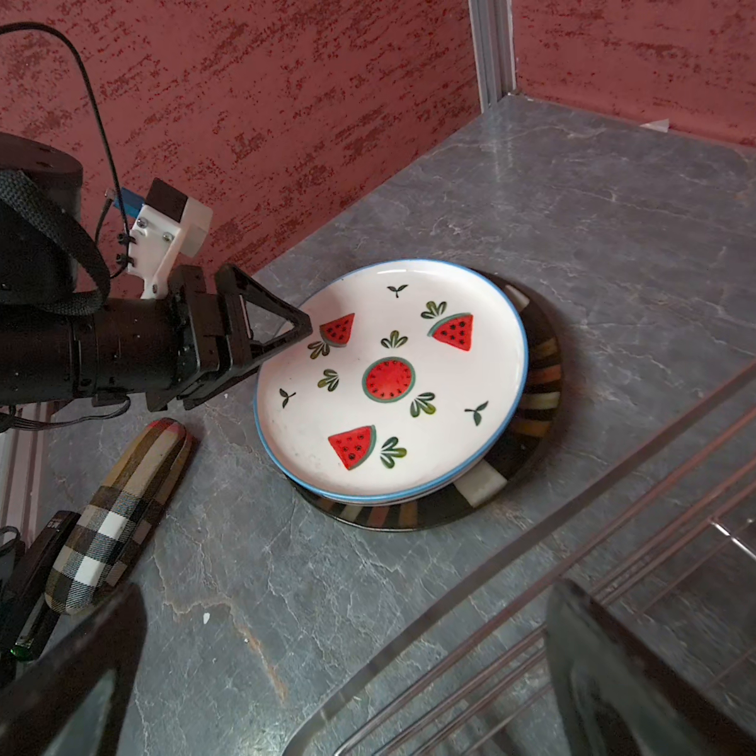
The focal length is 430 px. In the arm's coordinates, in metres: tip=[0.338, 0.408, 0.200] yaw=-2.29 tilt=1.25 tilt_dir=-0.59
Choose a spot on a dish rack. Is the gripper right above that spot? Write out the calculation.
Dish rack: pixel (755, 542)
Where the gripper would land: (463, 711)
Error right in the picture ~ 0.159 m
Error up in the picture ~ 0.057 m
Picture right, in the arm's axes = (cos(yaw), sin(yaw)) = (cos(-2.29), sin(-2.29)) = (-0.659, -0.752)
Picture up, in the arm's axes = (-sin(yaw), cos(yaw)) = (0.752, -0.659)
Move = error right * picture right + error up * picture up = 0.159 * (-0.659, -0.752) + 0.057 * (0.752, -0.659) = (-0.062, -0.157) m
Target = tip + move = (0.338, 0.408) + (-0.062, -0.157) = (0.276, 0.251) m
Length of the move = sqrt((-0.062)**2 + (-0.157)**2) = 0.169 m
Lined up (within 0.02 m)? 0.169 >= 0.02, so no
